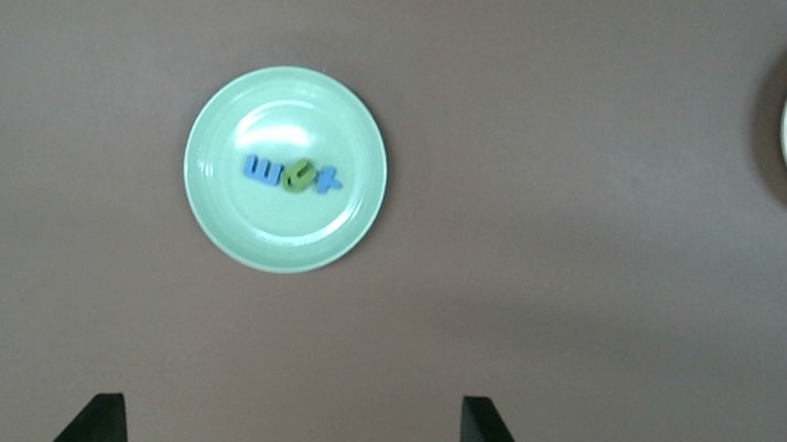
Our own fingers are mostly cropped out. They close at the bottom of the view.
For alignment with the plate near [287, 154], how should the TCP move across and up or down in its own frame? Left 3.3 centimetres; up 8.5 centimetres
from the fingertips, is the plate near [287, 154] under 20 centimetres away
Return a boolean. False
